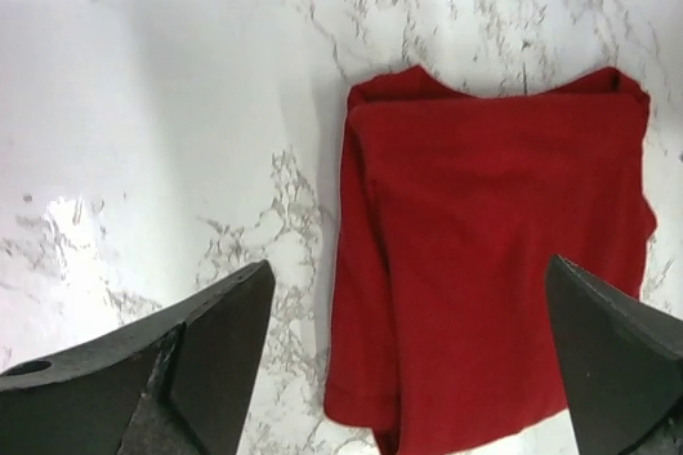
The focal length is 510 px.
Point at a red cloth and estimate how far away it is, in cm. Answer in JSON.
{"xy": [465, 190], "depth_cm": 26.2}
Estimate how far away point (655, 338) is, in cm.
8.6
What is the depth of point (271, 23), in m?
0.243
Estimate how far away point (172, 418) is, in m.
0.087
